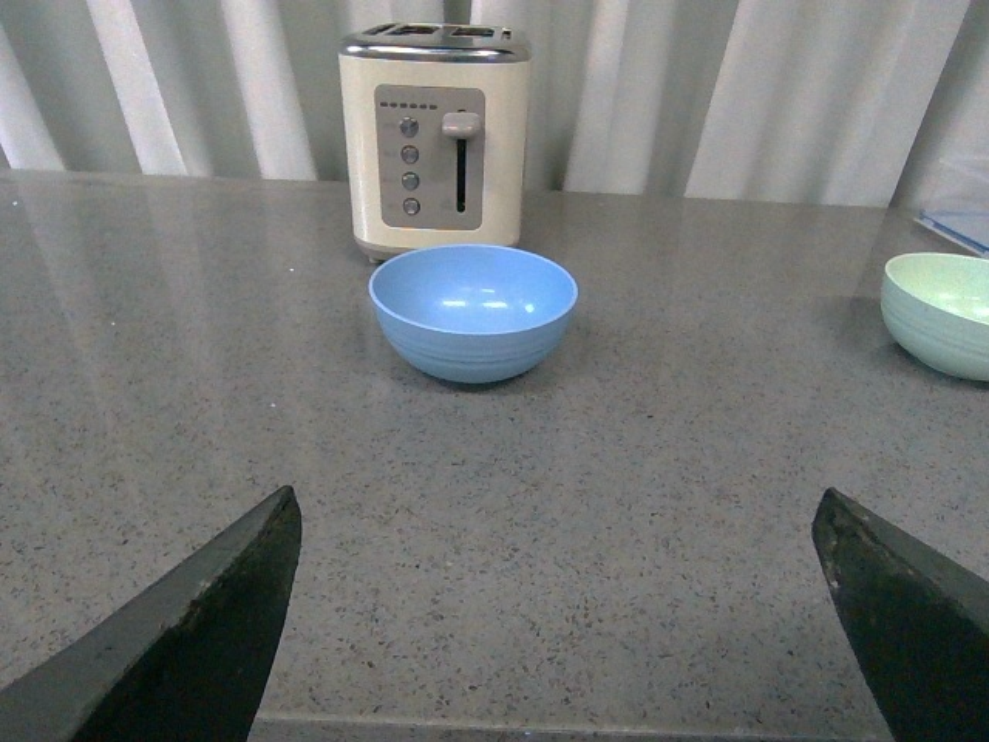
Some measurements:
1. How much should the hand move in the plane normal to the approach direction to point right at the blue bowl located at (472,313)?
2 cm left, 12 cm down
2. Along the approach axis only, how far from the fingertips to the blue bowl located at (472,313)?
35 cm
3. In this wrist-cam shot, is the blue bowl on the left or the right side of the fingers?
left
